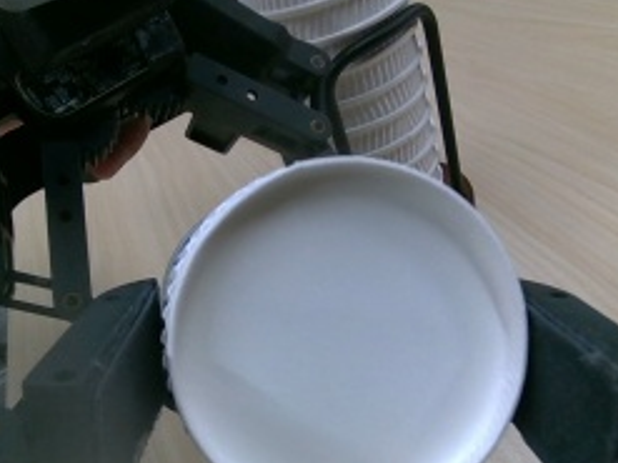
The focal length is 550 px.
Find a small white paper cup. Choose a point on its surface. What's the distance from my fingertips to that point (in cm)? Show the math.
Where the fingertips would meet: at (322, 313), depth ≈ 11.2 cm
Small white paper cup: at (344, 314), depth ≈ 8.4 cm
Forward = object depth - fingertip depth = 8.4 - 11.2 = -2.8 cm
Right of the fingertips ≈ 0.1 cm
Down from the fingertips ≈ -0.2 cm
Straight-line distance = √(forward² + right² + down²) = √((-2.8)² + 0.1² + (-0.2)²) = 2.8 cm
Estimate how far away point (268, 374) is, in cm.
8.2
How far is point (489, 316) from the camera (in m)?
0.085
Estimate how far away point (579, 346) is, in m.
0.076
